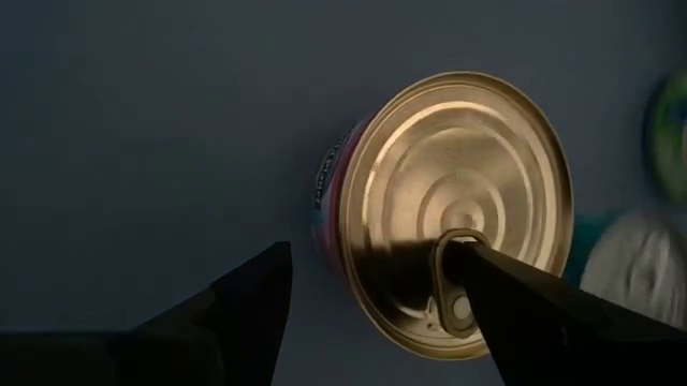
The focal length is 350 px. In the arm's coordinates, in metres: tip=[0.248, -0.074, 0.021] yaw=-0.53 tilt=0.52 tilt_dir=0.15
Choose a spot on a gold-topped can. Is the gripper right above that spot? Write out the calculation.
Gold-topped can: at (456, 209)
Where the gripper would land: (377, 256)
Error right in the image ≈ 0.019 m
Error up in the image ≈ 0.015 m
Image right, in the arm's axes = (cos(yaw), sin(yaw)) = (cos(-0.53), sin(-0.53)) = (0.863, -0.506)
Image up, in the arm's axes = (-sin(yaw), cos(yaw)) = (0.506, 0.863)
Move = error right × image right + error up × image up = 0.019 × (0.863, -0.506) + 0.015 × (0.506, 0.863) = (0.024, 0.003) m
Goal = tip + move = (0.248, -0.074) + (0.024, 0.003) = (0.272, -0.071) m
Length of the move = √(0.024² + 0.003²) = 0.024 m
Lined up (within 0.02 m)? 0.024 ≥ 0.02, so no
